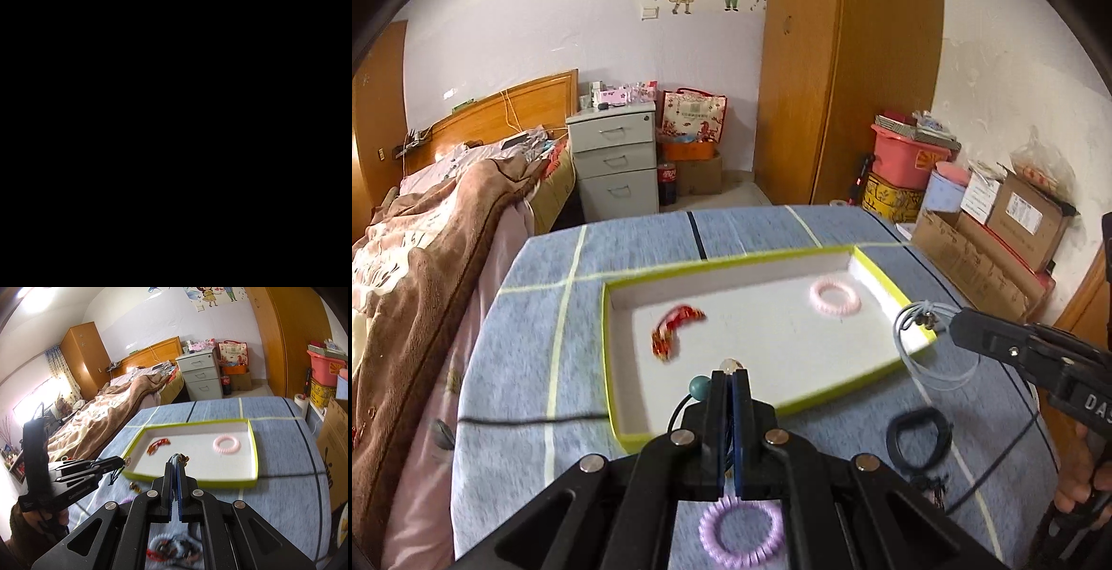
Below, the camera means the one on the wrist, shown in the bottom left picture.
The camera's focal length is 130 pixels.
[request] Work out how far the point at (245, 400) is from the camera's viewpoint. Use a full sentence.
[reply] The camera is separated from the point at (245, 400) by 36.5 centimetres.
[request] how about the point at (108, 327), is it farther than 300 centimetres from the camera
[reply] No.
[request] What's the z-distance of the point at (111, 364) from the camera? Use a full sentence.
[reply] The photo places the point at (111, 364) at a depth of 202.5 centimetres.
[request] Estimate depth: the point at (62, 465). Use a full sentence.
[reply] The point at (62, 465) lies at roughly 15.6 centimetres from the camera.
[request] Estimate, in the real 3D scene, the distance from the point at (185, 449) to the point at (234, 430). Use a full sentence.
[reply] As the crow flies, the point at (185, 449) to the point at (234, 430) is 12.0 centimetres.
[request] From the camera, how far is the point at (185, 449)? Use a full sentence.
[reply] The estimated depth of the point at (185, 449) from the camera is 29.9 centimetres.
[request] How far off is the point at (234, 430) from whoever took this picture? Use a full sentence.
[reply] The point at (234, 430) has a depth from the camera of 28.5 centimetres.
